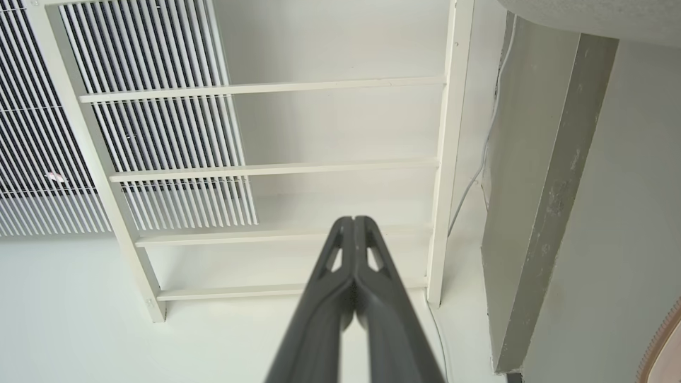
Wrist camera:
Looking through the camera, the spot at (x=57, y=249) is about 1.17 m away.
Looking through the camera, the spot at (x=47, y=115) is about 0.96 m away.
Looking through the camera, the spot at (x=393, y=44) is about 0.95 m away.
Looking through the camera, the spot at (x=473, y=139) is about 1.03 m away.
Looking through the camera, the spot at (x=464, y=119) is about 1.00 m away.
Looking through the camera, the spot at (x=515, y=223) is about 0.85 m away.
